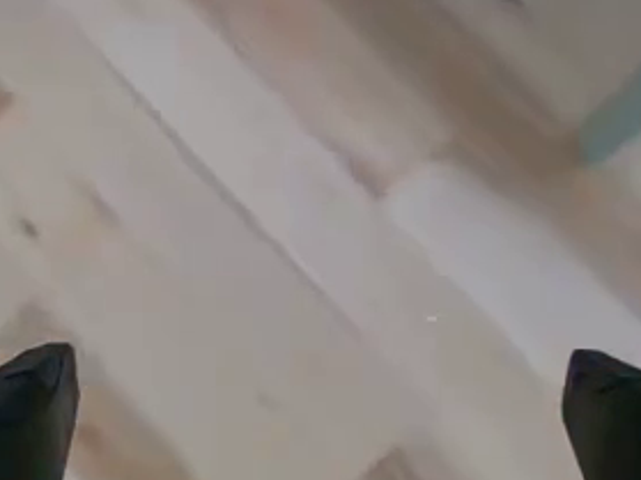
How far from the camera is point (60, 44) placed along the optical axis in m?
0.34

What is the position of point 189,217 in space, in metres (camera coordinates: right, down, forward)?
(-0.059, -0.010, 0.329)

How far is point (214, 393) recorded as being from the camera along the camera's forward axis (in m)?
0.32

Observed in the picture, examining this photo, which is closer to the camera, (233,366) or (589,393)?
(589,393)

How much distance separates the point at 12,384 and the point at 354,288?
243mm

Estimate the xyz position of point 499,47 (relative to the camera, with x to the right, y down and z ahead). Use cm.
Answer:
(7.7, -8.4, 33.3)

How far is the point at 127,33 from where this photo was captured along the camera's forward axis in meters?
0.34

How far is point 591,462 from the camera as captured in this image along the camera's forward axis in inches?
4.03

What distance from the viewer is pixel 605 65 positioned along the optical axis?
0.33m

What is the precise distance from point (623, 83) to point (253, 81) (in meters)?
0.16

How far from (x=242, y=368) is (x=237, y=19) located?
15.6 cm

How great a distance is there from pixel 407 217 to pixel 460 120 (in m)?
0.05

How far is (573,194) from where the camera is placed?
32.6cm

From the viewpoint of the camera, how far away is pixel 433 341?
1.055 feet

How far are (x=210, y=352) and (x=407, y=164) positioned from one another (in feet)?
0.39

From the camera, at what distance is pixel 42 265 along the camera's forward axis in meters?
0.33

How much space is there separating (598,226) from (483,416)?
9.4 cm

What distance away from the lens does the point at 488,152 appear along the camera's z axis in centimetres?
32.9

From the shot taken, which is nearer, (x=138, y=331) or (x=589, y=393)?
(x=589, y=393)

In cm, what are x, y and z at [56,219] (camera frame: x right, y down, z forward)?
(-12.0, -0.9, 33.0)
